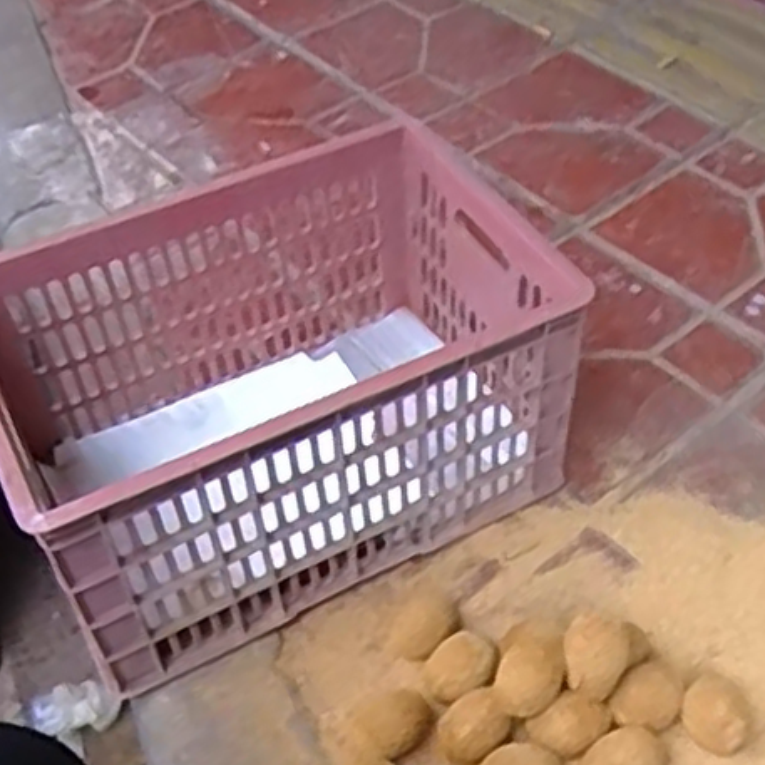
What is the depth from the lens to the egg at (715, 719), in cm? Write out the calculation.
Edges: (715, 673), (715, 755)
Actual size across the view ≈ 6.3 cm
Apparent size = 755 − 673 = 82 px
Focal length ≈ 1040 px
Distance from the camera = focal length × actual size / apparent size = 1040 × 6.3 / 82 = 79.9 cm
